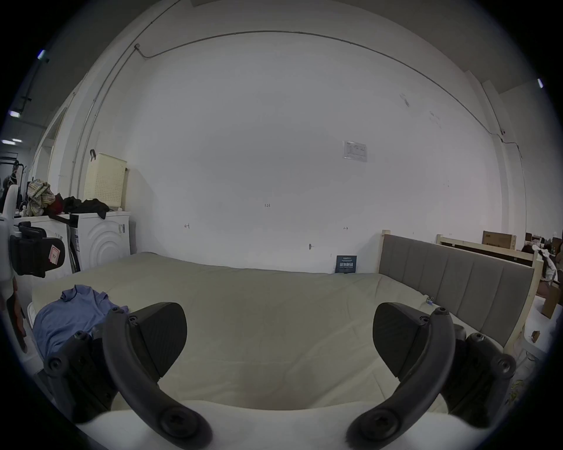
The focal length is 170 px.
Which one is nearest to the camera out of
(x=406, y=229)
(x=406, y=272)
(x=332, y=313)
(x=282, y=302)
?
(x=332, y=313)

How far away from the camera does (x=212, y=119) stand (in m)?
1.153

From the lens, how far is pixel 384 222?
4.015ft

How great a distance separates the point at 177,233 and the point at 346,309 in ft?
4.267

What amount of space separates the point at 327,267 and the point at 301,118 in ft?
3.970

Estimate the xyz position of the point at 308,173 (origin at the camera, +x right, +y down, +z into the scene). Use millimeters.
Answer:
(201, -389, 1193)

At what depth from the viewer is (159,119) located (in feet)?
3.718

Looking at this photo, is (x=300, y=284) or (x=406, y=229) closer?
(x=300, y=284)

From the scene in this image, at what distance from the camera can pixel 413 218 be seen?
4.032 feet

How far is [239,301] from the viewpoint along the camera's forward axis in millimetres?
677

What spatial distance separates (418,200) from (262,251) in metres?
1.499

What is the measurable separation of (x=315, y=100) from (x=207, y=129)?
3.141 ft

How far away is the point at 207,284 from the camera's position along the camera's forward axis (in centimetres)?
79.4

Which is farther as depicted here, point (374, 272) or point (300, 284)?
point (374, 272)

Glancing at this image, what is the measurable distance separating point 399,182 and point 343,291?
43.03 inches

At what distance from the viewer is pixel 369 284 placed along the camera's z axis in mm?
895

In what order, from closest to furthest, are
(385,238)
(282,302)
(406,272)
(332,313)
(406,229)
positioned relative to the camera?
(332,313) → (282,302) → (406,272) → (385,238) → (406,229)

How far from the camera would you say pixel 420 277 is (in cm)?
67.5

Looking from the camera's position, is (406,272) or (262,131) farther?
(262,131)

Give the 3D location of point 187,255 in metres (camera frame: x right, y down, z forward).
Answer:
(-0.766, 0.241, 1.206)

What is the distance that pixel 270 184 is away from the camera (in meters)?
1.192

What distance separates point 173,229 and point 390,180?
6.184 feet

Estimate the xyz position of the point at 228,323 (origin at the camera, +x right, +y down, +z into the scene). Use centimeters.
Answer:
(-18.7, 34.7, 50.6)
